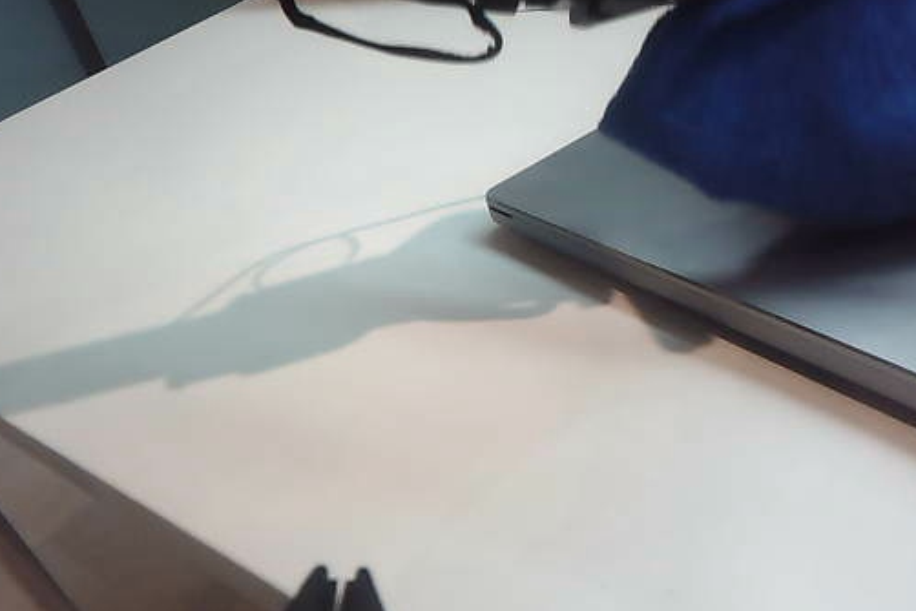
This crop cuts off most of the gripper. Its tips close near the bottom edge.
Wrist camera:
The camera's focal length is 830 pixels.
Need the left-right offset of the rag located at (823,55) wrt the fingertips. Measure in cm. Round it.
14 cm to the right
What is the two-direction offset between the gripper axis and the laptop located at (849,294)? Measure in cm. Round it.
16 cm to the right and 8 cm down
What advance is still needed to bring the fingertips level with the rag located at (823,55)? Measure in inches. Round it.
around 8 in
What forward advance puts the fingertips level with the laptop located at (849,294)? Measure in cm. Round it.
around 19 cm
